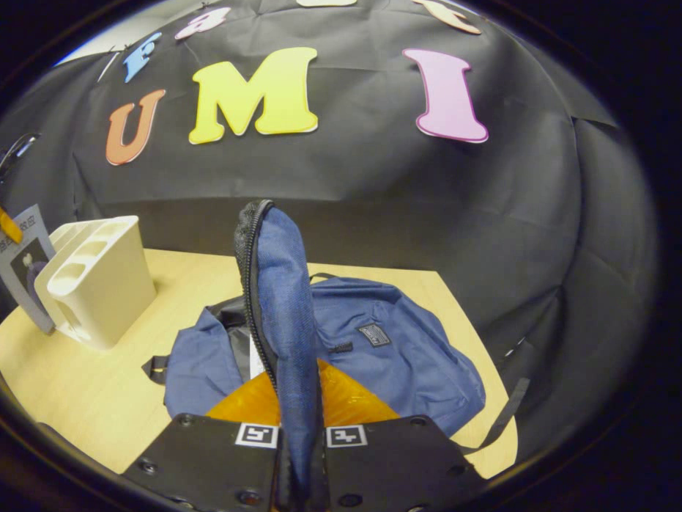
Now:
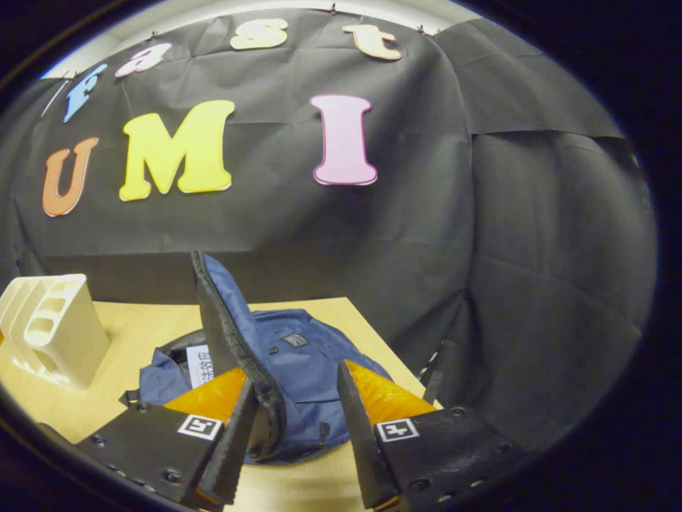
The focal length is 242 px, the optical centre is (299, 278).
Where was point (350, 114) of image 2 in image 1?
[450, 70]
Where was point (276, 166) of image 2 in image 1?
[371, 111]
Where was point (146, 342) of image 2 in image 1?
[198, 297]
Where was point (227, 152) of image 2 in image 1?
[312, 95]
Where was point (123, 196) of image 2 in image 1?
[193, 139]
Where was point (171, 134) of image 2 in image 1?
[247, 78]
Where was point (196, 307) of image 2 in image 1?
hidden
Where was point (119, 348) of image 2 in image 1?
[164, 301]
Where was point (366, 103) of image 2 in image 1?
[464, 63]
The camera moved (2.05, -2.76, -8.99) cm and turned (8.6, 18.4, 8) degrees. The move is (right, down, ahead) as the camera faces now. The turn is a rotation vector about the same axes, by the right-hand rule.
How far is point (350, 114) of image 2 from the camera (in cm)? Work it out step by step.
Match in image 1: (450, 70)
Lens distortion: too large to triangulate
Depth ≈ 47.0 cm
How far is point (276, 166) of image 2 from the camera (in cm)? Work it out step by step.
Match in image 1: (371, 111)
Lens distortion: too large to triangulate
Depth ≈ 53.1 cm
